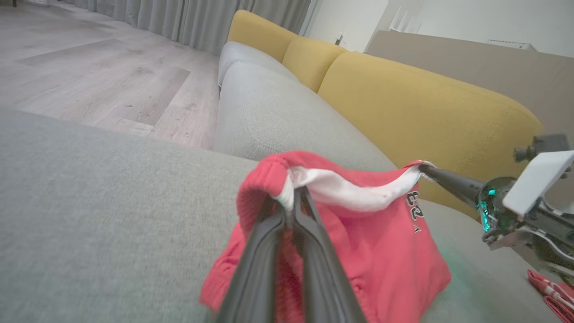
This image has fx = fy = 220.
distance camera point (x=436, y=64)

About 109.8 cm.

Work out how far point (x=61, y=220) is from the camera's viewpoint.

About 14.5 cm.

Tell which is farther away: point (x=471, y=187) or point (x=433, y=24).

Point (x=433, y=24).

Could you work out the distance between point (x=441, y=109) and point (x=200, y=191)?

About 79.0 cm.

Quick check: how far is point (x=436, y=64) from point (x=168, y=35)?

About 315.7 cm.

